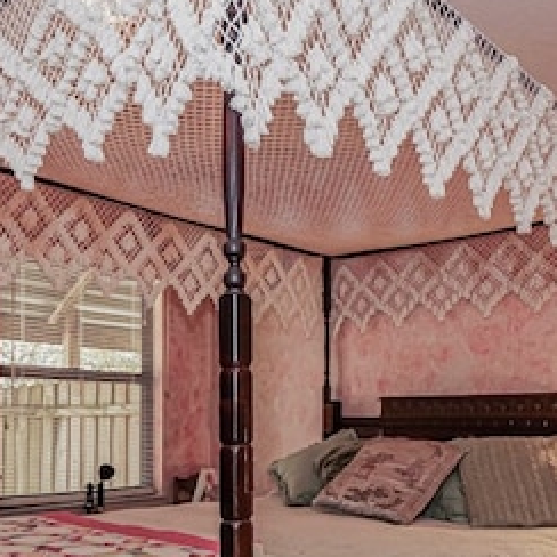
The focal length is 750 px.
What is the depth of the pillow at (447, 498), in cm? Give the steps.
Opposite edges: (457, 464), (457, 523)
Actual size ≈ 24.4 cm
Size in the image = 523 - 464 = 59 px
Distance = focal length * actual size / size in the image = 750 * 24.4 / 59 = 310.2 cm
